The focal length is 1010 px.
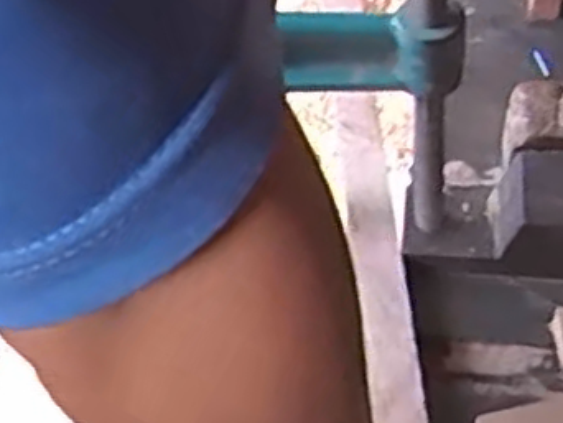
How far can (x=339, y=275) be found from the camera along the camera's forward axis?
0.241 m

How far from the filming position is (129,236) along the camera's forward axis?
189 millimetres

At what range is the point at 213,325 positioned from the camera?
0.717ft

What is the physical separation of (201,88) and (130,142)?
0.017 meters

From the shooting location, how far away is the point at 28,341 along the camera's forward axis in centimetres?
21.8

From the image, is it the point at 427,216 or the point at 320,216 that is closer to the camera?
the point at 320,216

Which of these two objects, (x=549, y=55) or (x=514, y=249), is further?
(x=549, y=55)

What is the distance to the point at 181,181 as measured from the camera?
18.7 cm

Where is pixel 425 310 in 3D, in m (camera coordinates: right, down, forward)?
(0.069, 0.047, 0.486)

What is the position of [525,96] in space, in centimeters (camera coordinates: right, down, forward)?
(11.8, -5.6, 48.7)

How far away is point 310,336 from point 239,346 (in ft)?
0.068

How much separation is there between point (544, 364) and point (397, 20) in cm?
19.3

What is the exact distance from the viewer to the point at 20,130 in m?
0.166

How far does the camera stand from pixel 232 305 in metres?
0.217

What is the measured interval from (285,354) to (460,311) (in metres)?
0.267

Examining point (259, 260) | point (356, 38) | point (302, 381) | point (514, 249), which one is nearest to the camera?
point (259, 260)

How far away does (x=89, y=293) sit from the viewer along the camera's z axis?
19.7 cm

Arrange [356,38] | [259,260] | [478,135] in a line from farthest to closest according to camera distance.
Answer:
[478,135] > [356,38] > [259,260]

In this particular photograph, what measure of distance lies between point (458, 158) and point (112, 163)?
0.386 m

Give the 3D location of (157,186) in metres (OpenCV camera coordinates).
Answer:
(-0.023, -0.005, 0.185)

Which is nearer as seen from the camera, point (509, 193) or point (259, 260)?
point (259, 260)

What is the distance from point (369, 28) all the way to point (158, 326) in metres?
0.206

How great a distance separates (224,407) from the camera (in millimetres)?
235
